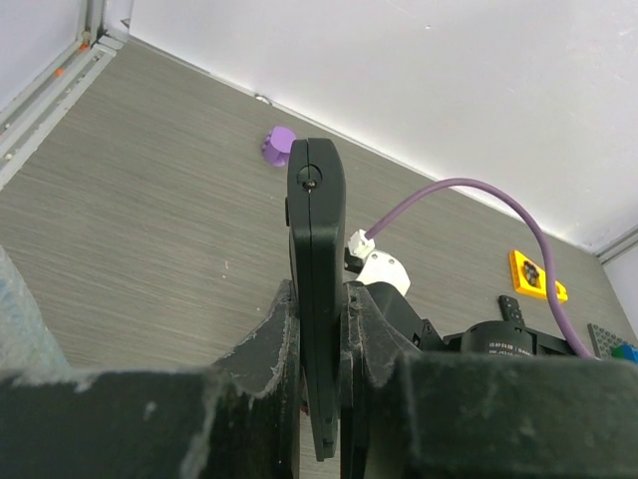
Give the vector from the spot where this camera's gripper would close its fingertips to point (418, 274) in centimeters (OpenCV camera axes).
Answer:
(15.4, 3.7, 52.4)

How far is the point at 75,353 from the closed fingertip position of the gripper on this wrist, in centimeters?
34.3

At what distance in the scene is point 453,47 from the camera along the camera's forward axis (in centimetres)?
71.5

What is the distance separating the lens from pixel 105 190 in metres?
0.514

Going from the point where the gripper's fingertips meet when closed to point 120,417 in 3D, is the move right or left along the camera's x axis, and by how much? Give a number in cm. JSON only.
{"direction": "left", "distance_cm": 1.8}

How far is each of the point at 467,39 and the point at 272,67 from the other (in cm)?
33.5

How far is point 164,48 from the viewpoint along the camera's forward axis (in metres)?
0.752

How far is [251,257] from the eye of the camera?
549mm

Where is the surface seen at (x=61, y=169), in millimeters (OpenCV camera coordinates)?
(-296, -81, 505)

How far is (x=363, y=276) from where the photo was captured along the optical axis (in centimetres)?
36.3

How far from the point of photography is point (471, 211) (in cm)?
87.0

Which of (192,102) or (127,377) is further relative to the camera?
(192,102)

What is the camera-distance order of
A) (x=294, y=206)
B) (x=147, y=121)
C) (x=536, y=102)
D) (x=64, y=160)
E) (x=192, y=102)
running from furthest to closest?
(x=536, y=102), (x=192, y=102), (x=147, y=121), (x=64, y=160), (x=294, y=206)

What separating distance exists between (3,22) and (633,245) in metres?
1.234

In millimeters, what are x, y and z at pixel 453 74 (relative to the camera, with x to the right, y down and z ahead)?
(238, -291, 749)

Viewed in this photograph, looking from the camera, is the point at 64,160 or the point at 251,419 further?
the point at 64,160

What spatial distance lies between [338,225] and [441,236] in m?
0.709

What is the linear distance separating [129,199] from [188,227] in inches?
2.98

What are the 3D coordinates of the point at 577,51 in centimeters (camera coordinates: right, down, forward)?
(43.8, -31.8, 70.4)

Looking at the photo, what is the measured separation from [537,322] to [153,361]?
633mm

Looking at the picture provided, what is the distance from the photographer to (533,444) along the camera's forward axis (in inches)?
1.19

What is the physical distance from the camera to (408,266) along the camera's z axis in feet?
2.208

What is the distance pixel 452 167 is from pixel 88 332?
73.0 cm

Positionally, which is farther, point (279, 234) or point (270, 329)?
point (279, 234)

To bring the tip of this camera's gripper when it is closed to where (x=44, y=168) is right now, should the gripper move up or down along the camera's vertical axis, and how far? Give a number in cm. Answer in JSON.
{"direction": "up", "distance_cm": 9.9}

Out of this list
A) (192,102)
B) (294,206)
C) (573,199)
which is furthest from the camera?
(573,199)

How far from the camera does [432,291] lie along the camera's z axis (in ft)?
2.179
